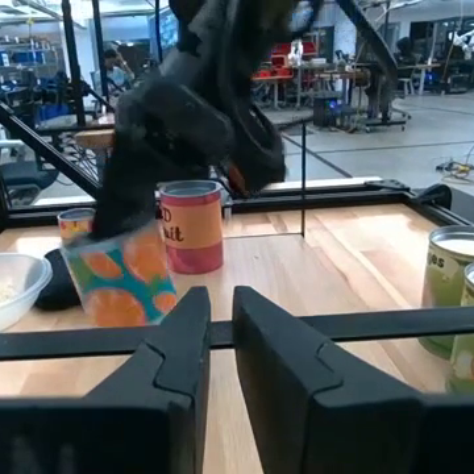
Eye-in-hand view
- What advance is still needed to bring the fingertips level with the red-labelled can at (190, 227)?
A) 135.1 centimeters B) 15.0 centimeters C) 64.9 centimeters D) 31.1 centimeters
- D) 31.1 centimeters
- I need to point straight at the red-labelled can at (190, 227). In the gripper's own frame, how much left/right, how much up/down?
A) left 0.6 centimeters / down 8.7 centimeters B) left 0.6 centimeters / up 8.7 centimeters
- A) left 0.6 centimeters / down 8.7 centimeters
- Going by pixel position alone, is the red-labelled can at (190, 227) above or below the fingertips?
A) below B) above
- B) above
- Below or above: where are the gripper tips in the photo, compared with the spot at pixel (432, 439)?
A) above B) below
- A) above
